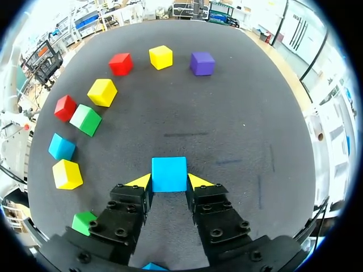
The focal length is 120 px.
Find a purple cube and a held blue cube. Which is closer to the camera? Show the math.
Purple cube: at (202, 63), depth ≈ 15.5 cm
Held blue cube: at (169, 171), depth ≈ 10.0 cm
Depths: 10.0 < 15.5
Closer: held blue cube
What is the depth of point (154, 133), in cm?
14.1
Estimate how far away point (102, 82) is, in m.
0.138
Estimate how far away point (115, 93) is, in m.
0.162
